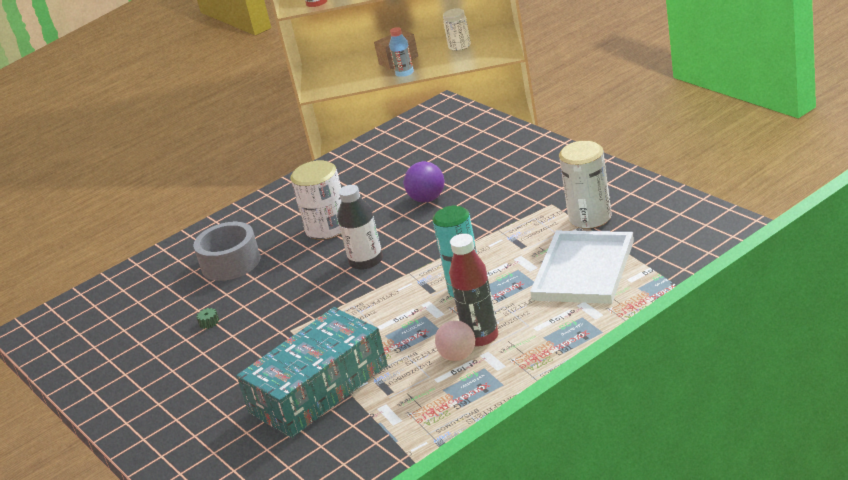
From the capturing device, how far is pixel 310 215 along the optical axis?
7.121 ft

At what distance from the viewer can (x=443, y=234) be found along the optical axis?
192.3 cm

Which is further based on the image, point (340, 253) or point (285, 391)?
point (340, 253)

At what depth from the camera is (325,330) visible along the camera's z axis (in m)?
1.866

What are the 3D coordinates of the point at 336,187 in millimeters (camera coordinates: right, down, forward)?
(-139, -83, 2163)

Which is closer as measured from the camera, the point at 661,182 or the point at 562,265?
the point at 562,265

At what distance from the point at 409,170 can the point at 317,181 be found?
16.3 cm

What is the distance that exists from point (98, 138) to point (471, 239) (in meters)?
2.806

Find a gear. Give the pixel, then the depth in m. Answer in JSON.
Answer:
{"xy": [207, 318], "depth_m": 2.037}

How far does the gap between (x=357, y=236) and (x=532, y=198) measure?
0.998ft

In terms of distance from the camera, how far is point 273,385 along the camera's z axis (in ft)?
5.852

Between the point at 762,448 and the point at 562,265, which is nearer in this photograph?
the point at 762,448

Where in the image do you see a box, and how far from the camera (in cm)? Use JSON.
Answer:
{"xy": [312, 371], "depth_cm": 179.3}

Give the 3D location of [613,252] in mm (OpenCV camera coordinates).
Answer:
(279, 18, 2009)

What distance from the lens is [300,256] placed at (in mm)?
2168

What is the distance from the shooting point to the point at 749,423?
174.9 centimetres

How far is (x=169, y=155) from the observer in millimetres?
4178

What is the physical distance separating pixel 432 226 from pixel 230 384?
443 millimetres

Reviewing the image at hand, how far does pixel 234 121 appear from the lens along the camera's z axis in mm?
4294
